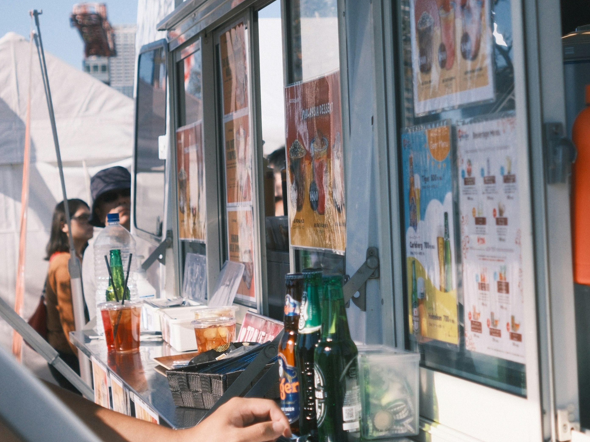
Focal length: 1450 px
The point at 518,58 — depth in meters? roughly 1.8m
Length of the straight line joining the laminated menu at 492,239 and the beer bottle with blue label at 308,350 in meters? roughly 0.3m
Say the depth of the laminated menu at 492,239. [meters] roughly 1.9m
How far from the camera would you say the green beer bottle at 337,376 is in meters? roughly 2.0m
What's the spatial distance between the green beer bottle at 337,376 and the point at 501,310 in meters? roughly 0.3m
